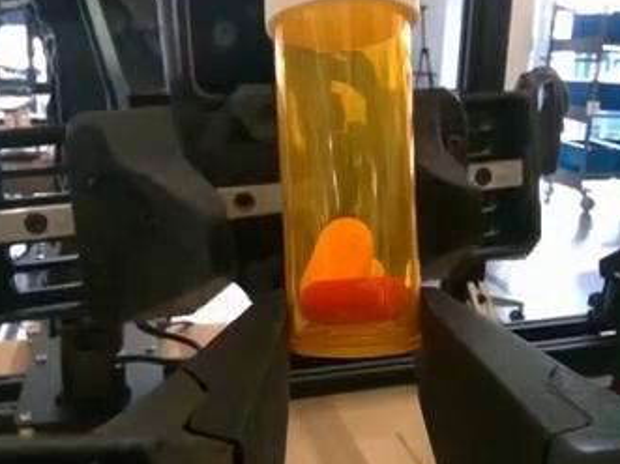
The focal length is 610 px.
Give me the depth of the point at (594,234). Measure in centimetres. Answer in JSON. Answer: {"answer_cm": 364.6}
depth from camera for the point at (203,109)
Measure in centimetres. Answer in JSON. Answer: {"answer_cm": 19.0}
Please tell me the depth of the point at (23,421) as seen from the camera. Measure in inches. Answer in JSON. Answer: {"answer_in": 19.8}
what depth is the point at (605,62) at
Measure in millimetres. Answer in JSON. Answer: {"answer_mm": 3997}
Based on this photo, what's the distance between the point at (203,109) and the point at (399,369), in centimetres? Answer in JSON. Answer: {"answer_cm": 48.6}
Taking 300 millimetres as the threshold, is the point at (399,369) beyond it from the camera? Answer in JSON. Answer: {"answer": true}
